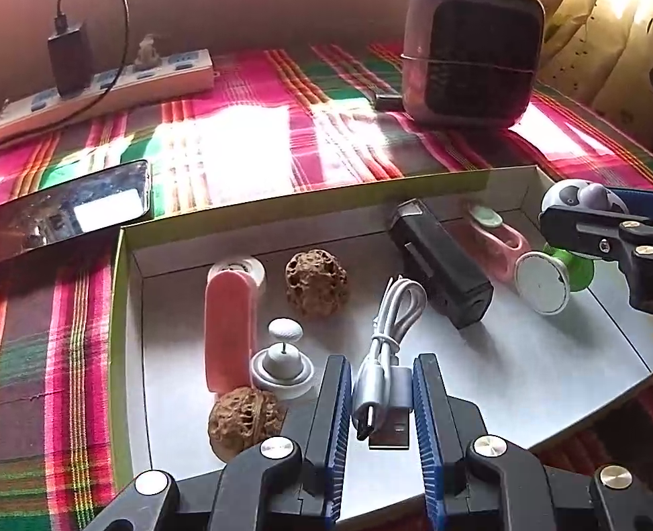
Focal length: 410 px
How far is the spot at 180,421 from where the picture was taken?
About 153 millimetres.

Tell me the distance from the viewpoint to the spot at 150,350.
Somewhere near 175 millimetres.

Camera-to-spot at 474,312 range?
181 millimetres or so.

